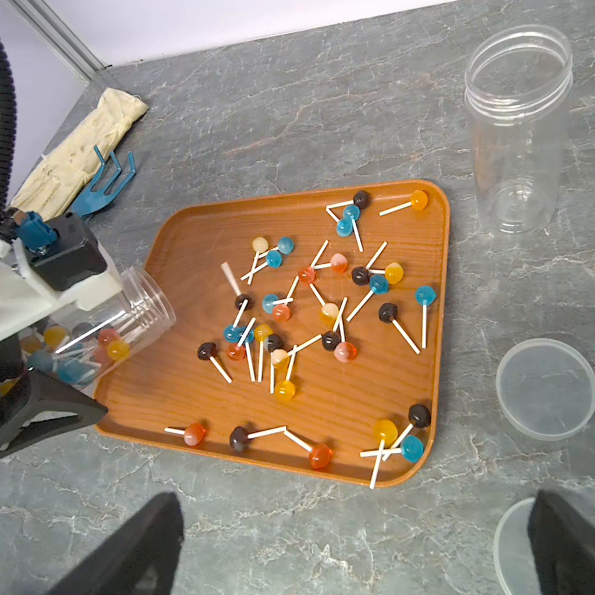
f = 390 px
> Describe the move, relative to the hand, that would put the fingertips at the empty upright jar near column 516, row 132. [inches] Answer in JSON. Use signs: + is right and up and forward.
{"right_in": 3.4, "up_in": 2.7, "forward_in": 6.3}
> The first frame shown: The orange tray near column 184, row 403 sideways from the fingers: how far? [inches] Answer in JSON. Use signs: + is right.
{"right_in": -5.6}
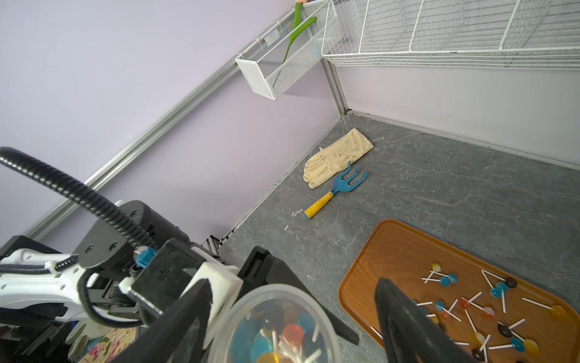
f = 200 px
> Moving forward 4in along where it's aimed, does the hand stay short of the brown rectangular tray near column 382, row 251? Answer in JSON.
{"result": true}
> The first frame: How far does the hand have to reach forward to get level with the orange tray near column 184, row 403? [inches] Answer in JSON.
{"result_in": 7.5}
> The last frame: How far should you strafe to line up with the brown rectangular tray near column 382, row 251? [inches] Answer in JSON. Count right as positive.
{"right_in": 8.0}
